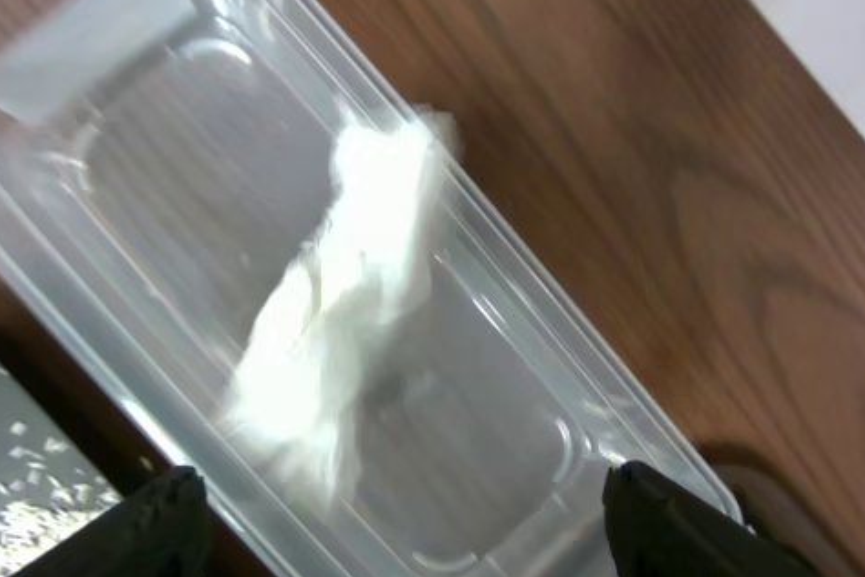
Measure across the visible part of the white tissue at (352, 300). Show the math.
Real size ≈ 6.4 cm
Endpoints: (283, 274), (404, 321)
Size in pixels = √((404 - 283)² + (321 - 274)²) = 130 px
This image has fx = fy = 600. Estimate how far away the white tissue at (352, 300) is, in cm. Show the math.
Distance from the camera = focal length · real size / size in pixels = 600 · 6.4 / 130 = 29.5 cm
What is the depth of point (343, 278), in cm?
28.9
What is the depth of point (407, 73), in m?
0.305
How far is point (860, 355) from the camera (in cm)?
32.8
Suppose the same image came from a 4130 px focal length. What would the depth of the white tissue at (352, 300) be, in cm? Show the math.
Distance from the camera = focal length · real size / size in pixels = 4130 · 6.4 / 130 = 203.3 cm
